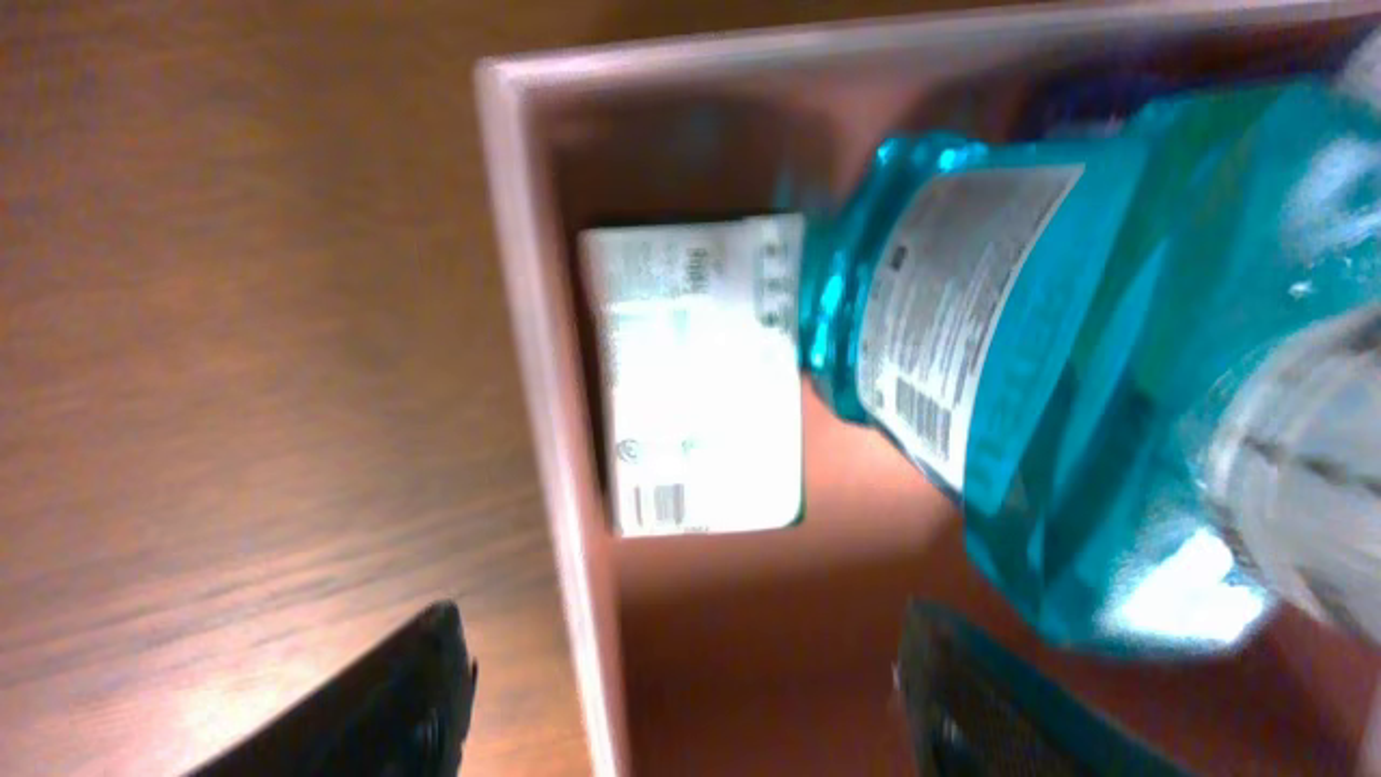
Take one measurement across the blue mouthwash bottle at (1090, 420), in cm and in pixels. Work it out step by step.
Physical size: about 7.6 cm
Edges: (1090, 139), (1090, 648)
Size in the image = 648 - 139 = 509 px
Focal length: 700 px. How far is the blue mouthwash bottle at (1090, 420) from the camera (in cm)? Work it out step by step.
Distance = focal length * physical size / size in the image = 700 * 7.6 / 509 = 10.5 cm
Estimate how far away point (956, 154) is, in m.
0.159
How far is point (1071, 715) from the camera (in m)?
0.062
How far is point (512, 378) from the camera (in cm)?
20.7
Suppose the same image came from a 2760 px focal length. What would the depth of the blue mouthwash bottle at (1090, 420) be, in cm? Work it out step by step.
Distance = focal length * physical size / size in the image = 2760 * 7.6 / 509 = 41.2 cm
